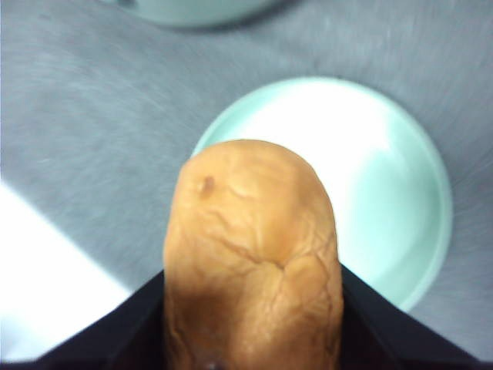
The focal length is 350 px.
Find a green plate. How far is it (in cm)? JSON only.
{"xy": [375, 161], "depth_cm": 28.1}
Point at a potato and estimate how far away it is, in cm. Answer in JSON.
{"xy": [254, 287], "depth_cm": 8.5}
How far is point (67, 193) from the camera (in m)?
0.320
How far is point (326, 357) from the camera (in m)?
0.087
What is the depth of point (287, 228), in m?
0.090
